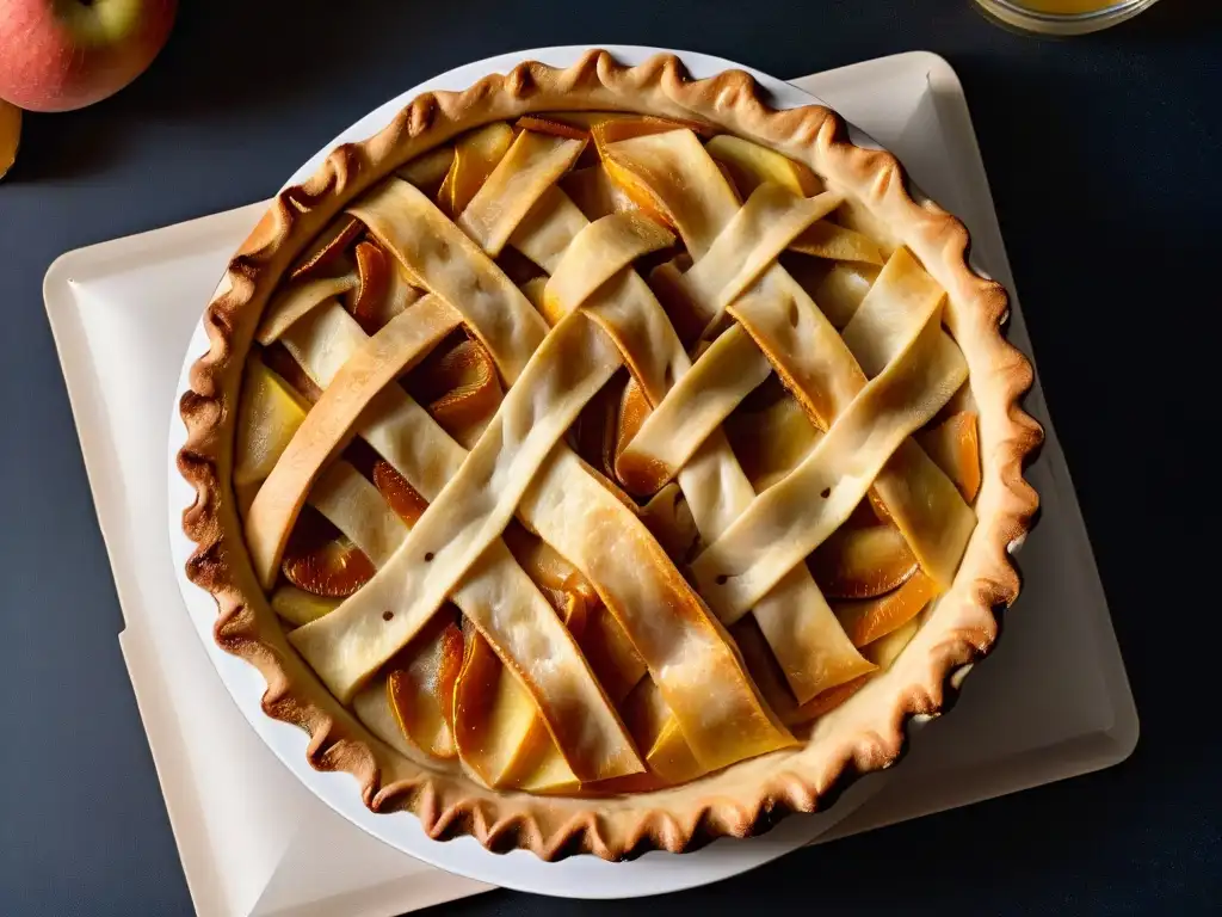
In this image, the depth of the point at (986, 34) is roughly 0.649 m.
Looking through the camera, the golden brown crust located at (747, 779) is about 0.531 m away.
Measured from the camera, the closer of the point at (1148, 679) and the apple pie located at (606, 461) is the apple pie located at (606, 461).
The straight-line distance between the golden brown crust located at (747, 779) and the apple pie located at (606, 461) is 0.103 m.
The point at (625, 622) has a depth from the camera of 0.515 m.
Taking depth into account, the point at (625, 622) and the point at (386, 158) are 0.161 m apart.
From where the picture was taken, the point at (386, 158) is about 0.552 m away.
